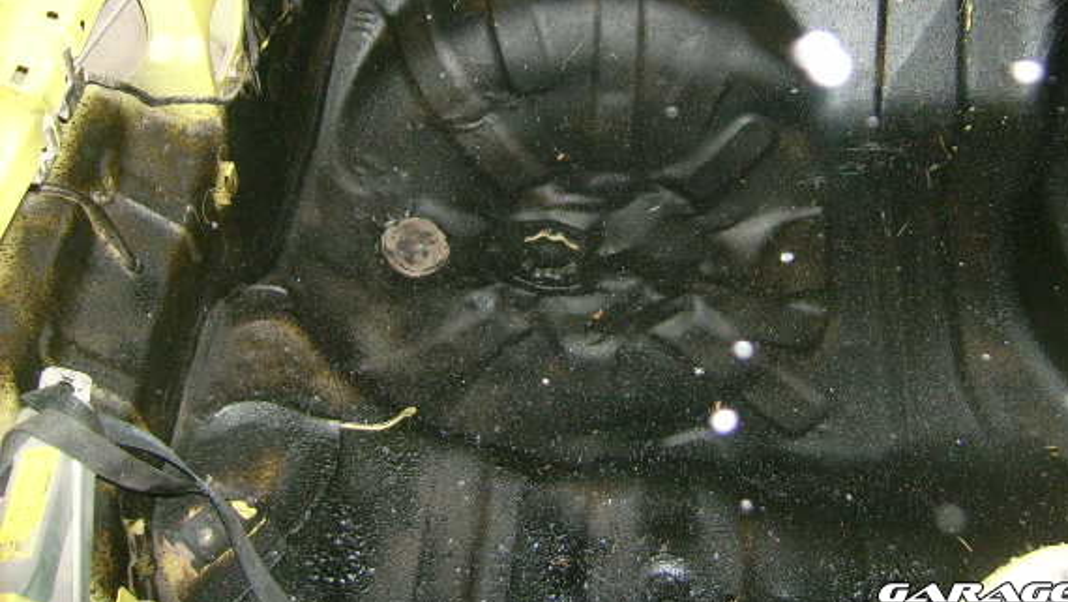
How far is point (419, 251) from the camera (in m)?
0.994
